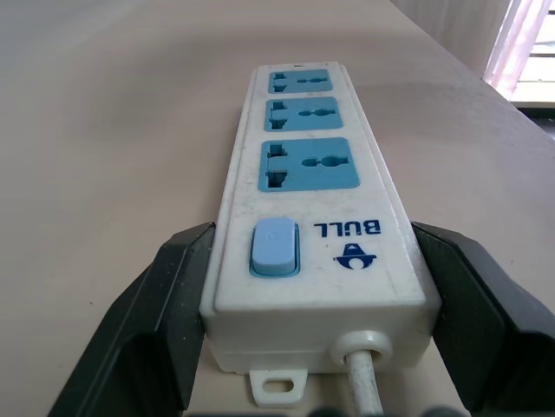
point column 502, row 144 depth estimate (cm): 19.7
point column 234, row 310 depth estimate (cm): 7.8
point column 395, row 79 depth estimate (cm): 27.0
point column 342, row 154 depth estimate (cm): 12.5
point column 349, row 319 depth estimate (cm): 7.9
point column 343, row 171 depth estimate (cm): 11.6
